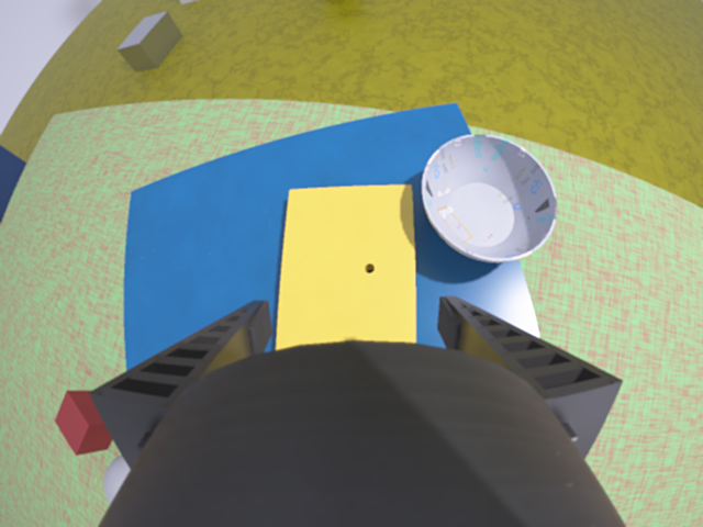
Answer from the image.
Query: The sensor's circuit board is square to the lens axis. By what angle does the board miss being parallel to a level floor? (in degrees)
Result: Around 18 degrees.
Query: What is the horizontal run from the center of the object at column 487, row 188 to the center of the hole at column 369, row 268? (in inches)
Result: Around 3.8 inches.
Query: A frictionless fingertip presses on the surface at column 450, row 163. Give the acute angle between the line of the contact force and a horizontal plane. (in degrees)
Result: Around 29 degrees.
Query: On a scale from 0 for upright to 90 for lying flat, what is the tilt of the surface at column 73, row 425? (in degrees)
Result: Around 90 degrees.
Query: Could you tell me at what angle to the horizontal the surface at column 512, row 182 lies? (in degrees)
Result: Around 51 degrees.
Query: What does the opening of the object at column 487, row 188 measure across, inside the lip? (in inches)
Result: Around 3.7 inches.
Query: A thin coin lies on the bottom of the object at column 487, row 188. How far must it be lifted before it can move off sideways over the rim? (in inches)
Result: Around 1.4 inches.
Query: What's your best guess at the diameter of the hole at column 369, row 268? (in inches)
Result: Around 0.3 inches.
